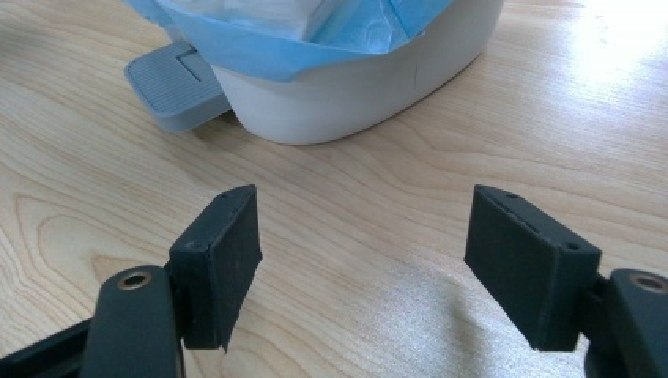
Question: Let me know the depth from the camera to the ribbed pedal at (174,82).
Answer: Approx. 168 millimeters.

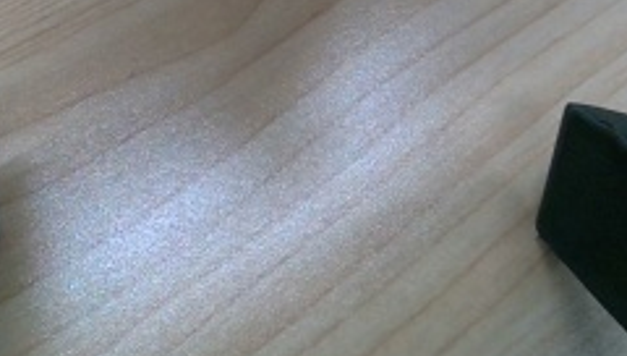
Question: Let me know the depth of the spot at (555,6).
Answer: Approx. 122 millimeters.

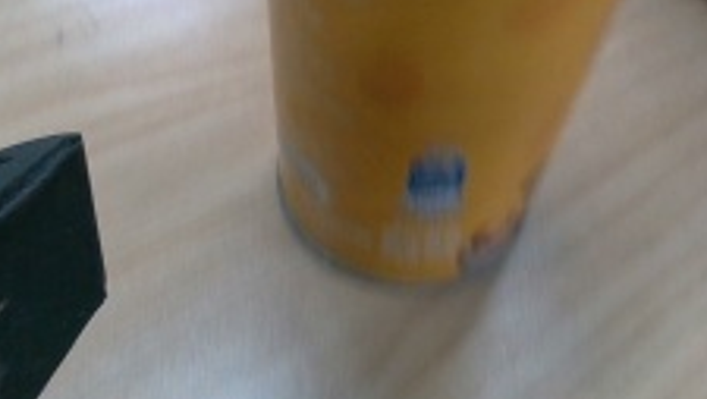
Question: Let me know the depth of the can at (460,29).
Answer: Approx. 100 millimeters.

